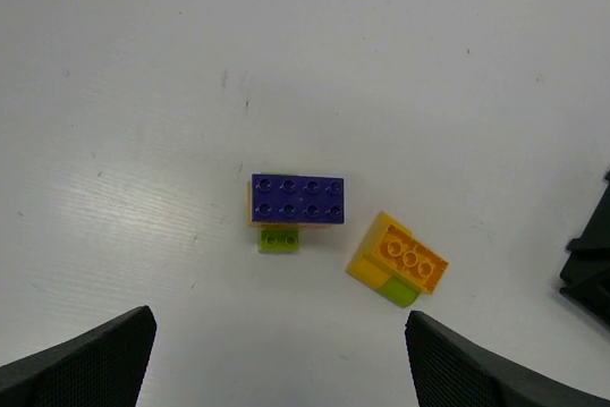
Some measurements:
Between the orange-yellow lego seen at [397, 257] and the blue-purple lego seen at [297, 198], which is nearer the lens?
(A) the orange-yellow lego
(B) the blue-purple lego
(B)

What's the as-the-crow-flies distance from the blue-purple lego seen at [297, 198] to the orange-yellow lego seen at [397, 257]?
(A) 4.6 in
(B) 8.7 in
(A)

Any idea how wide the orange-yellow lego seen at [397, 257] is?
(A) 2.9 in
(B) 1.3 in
(A)

